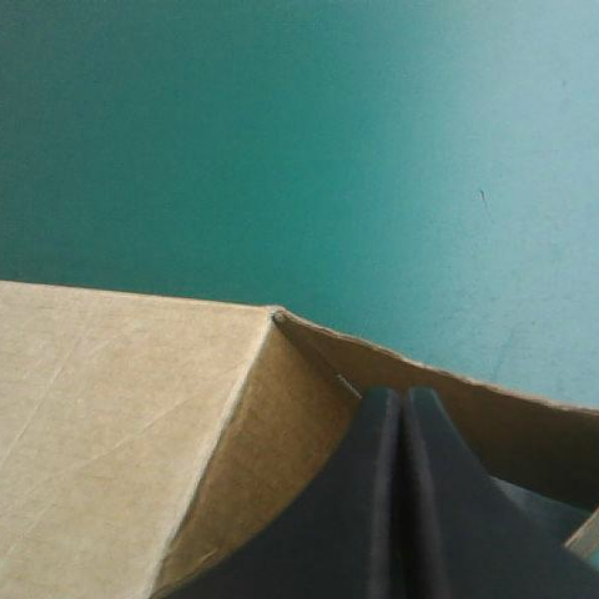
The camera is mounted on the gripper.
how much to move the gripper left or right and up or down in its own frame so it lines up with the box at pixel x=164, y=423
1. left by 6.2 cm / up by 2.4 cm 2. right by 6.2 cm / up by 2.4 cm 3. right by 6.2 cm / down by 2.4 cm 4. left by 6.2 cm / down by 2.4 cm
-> 4
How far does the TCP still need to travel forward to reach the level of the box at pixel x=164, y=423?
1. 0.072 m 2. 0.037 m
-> 2
